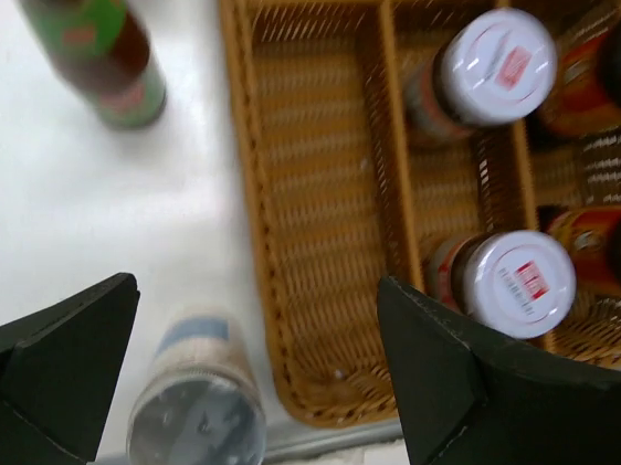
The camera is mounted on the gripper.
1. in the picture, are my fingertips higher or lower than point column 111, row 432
In the picture, the fingertips appear higher than point column 111, row 432.
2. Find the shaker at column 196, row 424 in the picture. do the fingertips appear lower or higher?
The fingertips are higher in the picture.
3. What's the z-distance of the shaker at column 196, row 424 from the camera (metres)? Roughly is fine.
From where the picture was taken, the shaker at column 196, row 424 is about 0.17 m away.
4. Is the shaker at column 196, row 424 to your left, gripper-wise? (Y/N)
Y.
